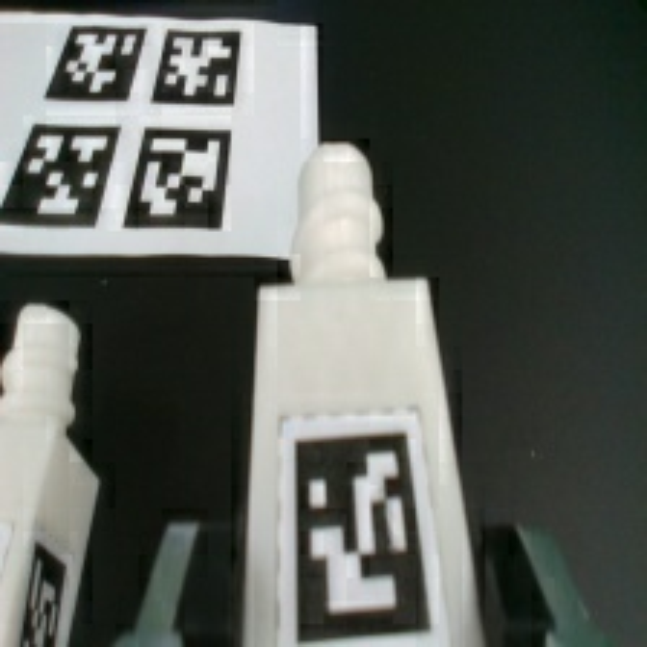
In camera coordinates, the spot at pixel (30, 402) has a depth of 151mm.
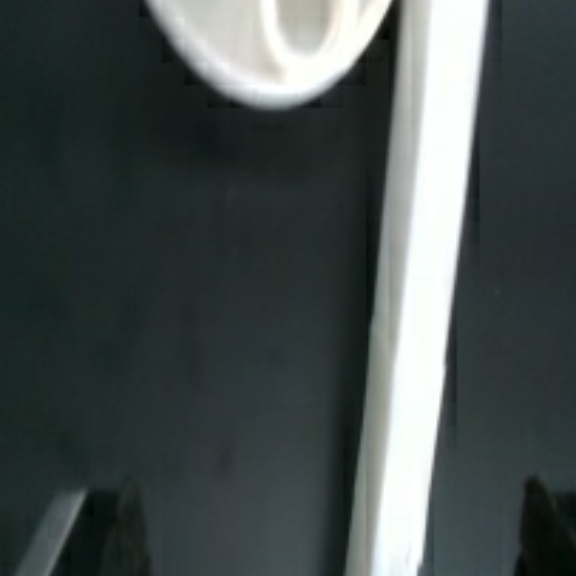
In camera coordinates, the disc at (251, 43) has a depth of 167mm.
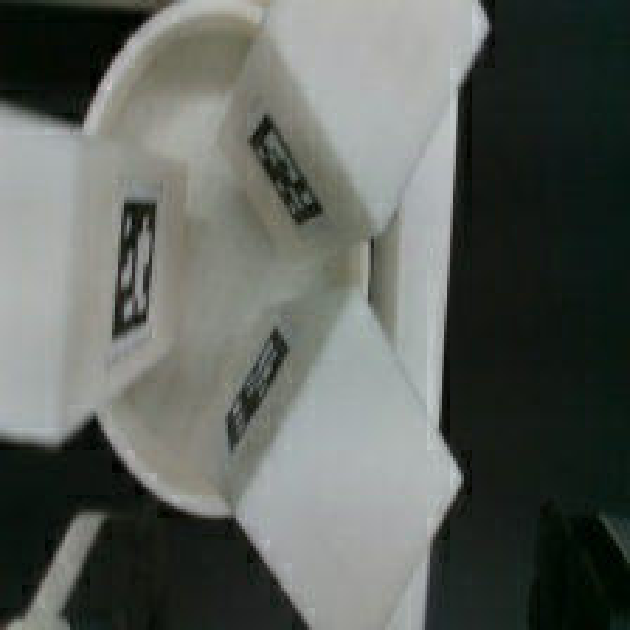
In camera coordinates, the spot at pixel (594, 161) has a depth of 208mm.
